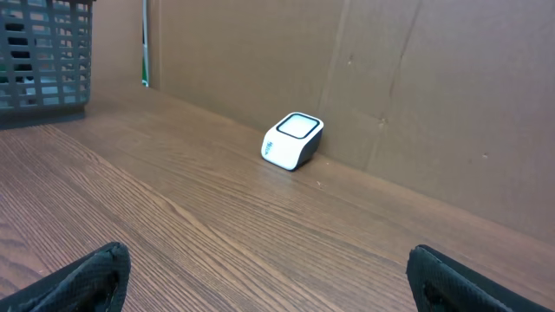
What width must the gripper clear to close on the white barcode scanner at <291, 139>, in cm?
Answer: About 10.6 centimetres
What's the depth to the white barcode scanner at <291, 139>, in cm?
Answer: About 56.8 centimetres
